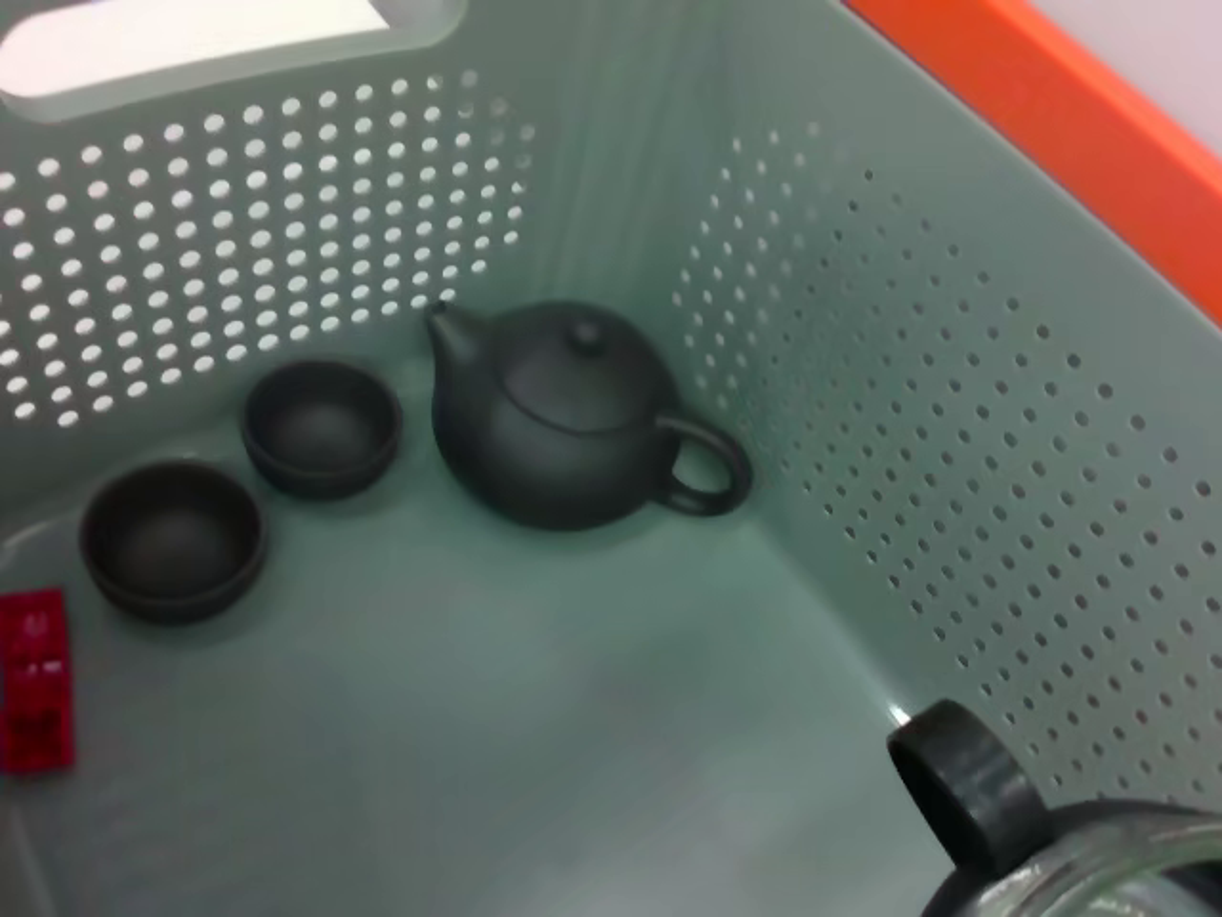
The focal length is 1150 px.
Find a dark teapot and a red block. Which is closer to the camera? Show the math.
Dark teapot: at (556, 423), depth: about 35.0 cm
Red block: at (33, 677), depth: about 30.7 cm
Comparison: 30.7 < 35.0
Closer to the camera: red block
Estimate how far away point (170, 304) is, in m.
0.315
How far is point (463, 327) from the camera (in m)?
0.367
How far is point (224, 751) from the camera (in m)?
0.314
